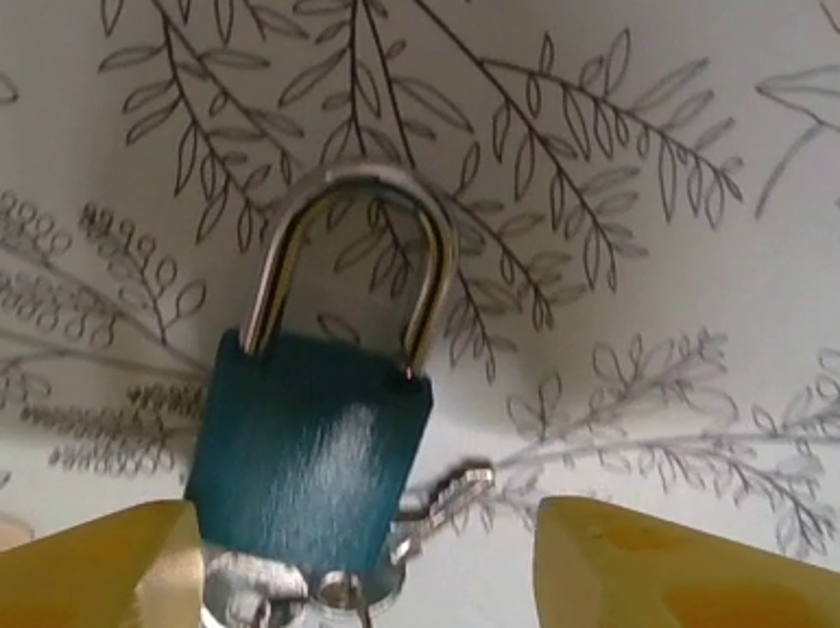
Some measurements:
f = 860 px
[request] Does the padlock come in wider than 0.04 metres?
A. Yes
B. No
[reply] B
[request] If the small key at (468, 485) stays put, which way does the padlock go to reach it, right or left?
A. right
B. left
[reply] A
